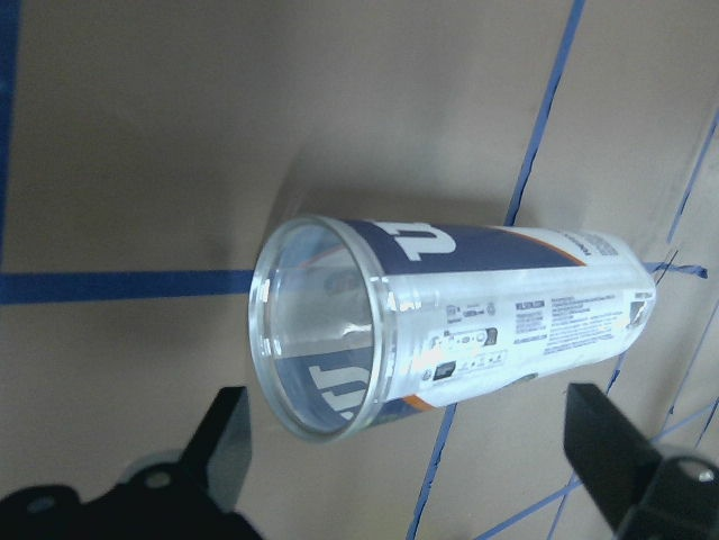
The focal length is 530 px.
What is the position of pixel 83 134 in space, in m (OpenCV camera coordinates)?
(-0.082, -0.038, 0.150)

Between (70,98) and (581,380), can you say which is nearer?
(70,98)

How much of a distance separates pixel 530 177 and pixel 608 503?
0.21m

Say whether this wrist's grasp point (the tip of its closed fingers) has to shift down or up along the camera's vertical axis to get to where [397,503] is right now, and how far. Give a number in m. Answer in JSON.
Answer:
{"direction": "down", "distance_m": 0.110}

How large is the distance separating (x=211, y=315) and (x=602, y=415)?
0.14 m

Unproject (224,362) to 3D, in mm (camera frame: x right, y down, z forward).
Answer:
(-58, 38, 209)

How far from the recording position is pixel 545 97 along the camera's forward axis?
0.28 meters

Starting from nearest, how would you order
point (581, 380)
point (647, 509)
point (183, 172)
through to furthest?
point (647, 509), point (183, 172), point (581, 380)

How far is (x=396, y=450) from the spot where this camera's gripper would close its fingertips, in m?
0.17

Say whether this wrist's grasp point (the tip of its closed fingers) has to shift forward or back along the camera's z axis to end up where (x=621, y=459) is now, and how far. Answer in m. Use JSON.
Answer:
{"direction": "back", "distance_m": 0.048}

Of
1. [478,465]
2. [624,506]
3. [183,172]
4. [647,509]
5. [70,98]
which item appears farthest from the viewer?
[478,465]

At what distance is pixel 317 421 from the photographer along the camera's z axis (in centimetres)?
18.6

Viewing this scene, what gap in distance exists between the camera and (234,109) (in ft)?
0.57

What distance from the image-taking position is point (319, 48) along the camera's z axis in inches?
7.35

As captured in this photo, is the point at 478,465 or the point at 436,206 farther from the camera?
the point at 478,465

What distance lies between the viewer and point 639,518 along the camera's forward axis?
0.08 m

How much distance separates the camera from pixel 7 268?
0.492ft

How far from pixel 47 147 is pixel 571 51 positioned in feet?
0.82

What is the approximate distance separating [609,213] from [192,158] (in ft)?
0.98

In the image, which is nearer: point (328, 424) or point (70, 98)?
point (70, 98)

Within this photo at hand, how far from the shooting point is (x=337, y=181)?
8.36 inches

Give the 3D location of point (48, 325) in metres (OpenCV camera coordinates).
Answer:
(-0.099, 0.018, 0.163)

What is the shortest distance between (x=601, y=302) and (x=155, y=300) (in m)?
0.19

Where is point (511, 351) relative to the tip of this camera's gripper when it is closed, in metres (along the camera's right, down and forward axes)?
(0.043, -0.007, 0.040)

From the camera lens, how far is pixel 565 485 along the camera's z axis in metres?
0.52

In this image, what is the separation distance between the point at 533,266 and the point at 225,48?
140mm

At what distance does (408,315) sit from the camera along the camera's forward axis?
0.527 feet
